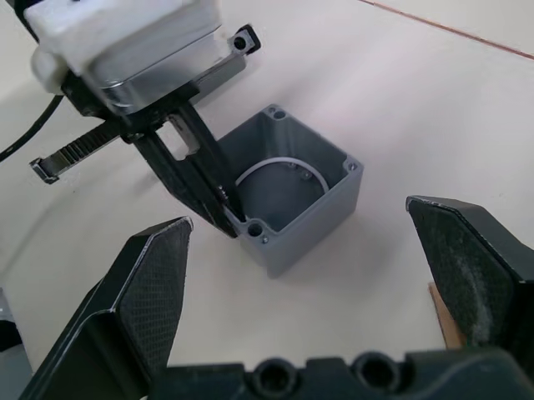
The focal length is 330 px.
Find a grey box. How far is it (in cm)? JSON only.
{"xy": [297, 181], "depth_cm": 20.4}
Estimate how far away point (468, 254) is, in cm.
7.2
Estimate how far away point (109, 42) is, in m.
0.086
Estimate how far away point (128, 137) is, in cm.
15.2
